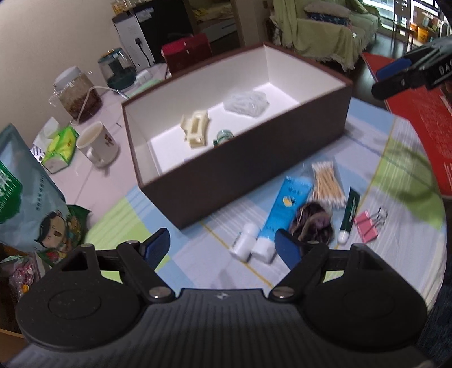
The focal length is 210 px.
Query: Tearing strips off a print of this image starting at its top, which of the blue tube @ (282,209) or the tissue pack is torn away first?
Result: The tissue pack
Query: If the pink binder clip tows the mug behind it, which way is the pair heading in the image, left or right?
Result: Right
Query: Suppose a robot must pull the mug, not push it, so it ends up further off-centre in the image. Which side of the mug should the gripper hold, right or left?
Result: Left
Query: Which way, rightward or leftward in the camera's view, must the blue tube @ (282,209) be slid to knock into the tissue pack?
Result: Leftward
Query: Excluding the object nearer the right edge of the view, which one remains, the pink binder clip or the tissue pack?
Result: The tissue pack
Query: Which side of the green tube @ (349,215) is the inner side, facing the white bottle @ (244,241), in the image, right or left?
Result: Left
